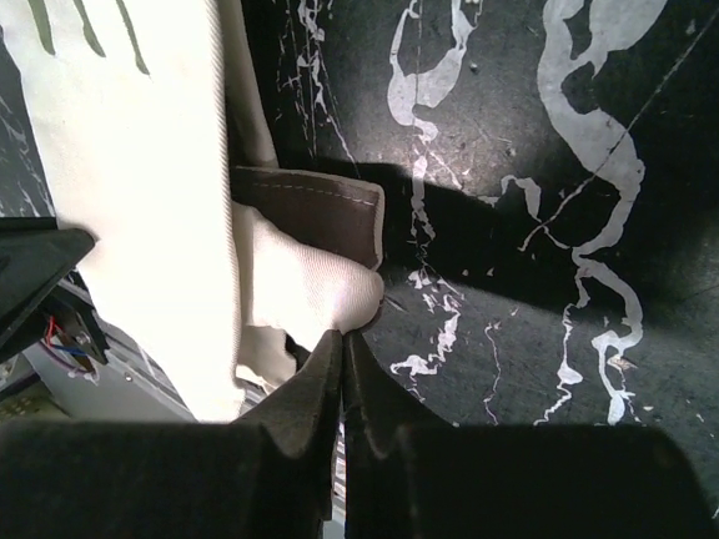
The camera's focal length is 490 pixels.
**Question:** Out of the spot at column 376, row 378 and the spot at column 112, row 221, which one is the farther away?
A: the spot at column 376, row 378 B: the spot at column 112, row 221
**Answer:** B

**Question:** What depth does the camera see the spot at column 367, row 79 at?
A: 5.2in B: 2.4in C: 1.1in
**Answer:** A

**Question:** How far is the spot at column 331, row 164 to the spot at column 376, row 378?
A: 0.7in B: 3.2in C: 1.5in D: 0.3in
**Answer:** B

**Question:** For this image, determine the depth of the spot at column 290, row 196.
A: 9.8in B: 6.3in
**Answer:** B

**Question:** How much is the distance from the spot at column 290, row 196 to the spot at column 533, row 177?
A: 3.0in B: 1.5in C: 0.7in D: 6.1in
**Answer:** A

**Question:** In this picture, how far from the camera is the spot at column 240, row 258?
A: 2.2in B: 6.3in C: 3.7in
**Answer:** B

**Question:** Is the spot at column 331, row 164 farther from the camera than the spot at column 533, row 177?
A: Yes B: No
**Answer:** A

